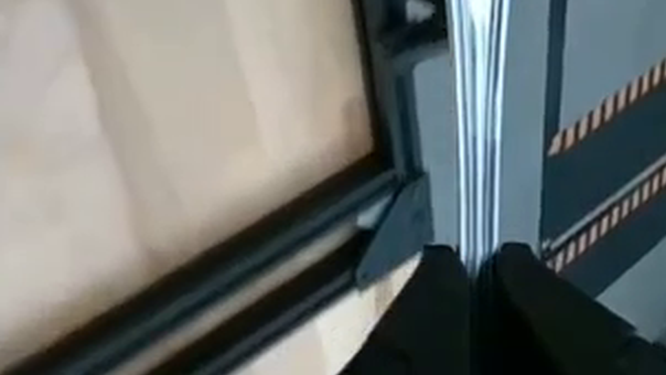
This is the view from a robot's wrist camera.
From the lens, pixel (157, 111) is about 31.6 centimetres away.
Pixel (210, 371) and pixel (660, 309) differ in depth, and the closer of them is pixel (210, 371).
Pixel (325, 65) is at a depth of 35.2 centimetres.
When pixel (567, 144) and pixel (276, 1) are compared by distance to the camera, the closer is pixel (276, 1).
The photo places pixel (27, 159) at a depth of 29.4 centimetres.
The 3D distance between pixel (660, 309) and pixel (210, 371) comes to 343.8 centimetres.
